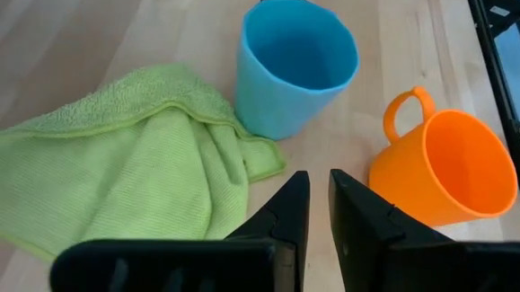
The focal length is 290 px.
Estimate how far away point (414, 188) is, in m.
0.22
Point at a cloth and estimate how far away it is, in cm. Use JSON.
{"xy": [132, 165], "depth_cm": 20.7}
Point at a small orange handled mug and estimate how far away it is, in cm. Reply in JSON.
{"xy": [462, 173], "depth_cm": 25.9}
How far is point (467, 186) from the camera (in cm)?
25.4
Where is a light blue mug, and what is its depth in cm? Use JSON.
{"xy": [298, 57], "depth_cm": 25.4}
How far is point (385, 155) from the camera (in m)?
0.26
